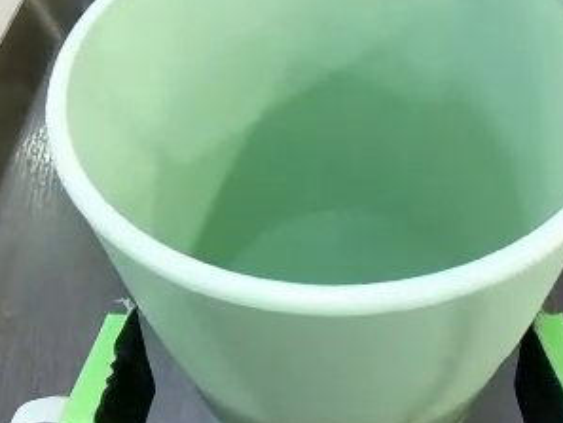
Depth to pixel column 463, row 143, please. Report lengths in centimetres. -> Close to 13.1 cm.
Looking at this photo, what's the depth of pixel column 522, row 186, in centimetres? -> Roughly 12.0 cm from the viewpoint.
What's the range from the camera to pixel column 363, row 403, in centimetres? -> It's 9.4 cm away.
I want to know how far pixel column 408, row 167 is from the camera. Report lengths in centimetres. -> Around 14.4 cm.
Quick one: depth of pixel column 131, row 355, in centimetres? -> Looks like 12.6 cm.
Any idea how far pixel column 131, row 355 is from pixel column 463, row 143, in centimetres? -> Around 7.6 cm, point to point.
